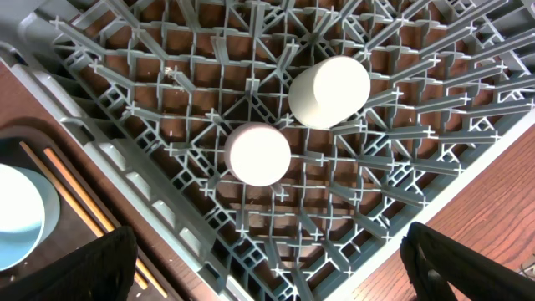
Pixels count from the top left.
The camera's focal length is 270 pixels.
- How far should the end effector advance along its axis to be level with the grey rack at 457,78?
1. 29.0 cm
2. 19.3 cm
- 1
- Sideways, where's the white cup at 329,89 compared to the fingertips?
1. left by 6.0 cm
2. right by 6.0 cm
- 2
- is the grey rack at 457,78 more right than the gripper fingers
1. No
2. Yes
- 2
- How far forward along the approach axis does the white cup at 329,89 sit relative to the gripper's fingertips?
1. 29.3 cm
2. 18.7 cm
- 2
